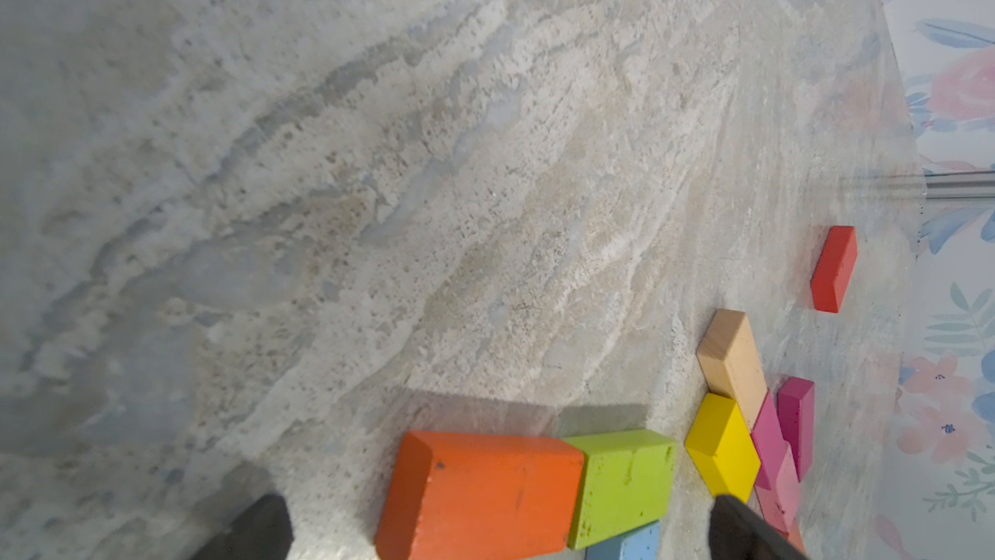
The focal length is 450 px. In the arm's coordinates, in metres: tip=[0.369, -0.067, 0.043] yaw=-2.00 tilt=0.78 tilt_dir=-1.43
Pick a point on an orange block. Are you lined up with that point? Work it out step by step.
Orange block: pixel (478, 501)
Spot straight below the gripper: (457, 478)
Gap right in the image ≈ 0.006 m
Gap up in the image ≈ -0.008 m
Image right, in the arm's axes = (cos(yaw), sin(yaw)) = (cos(-2.00), sin(-2.00)) = (-0.416, -0.909)
Image up, in the arm's axes = (-sin(yaw), cos(yaw)) = (0.909, -0.416)
Move = gap right × image right + gap up × image up = 0.006 × (-0.416, -0.909) + (-0.008) × (0.909, -0.416) = (-0.010, -0.002) m
Target = tip + move = (0.369, -0.067) + (-0.010, -0.002) = (0.359, -0.069) m
Distance to move = √((-0.010)² + (-0.002)²) = 0.010 m
Lined up (within 0.02 m)? 0.010 < 0.02, so yes
